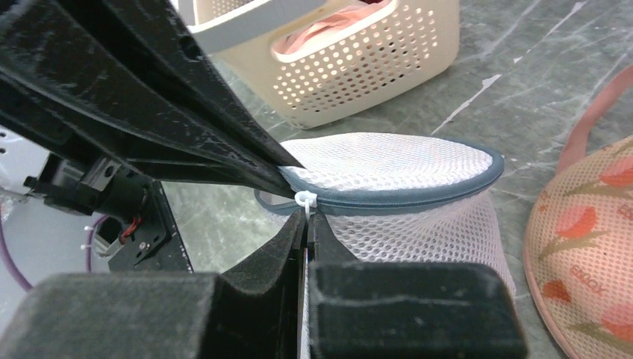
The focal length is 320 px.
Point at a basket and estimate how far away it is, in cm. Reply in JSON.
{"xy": [324, 82], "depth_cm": 34.0}
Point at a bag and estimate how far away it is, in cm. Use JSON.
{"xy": [396, 187], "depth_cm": 14.7}
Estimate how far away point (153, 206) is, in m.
0.485
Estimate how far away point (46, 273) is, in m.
0.539
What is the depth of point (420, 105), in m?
0.378
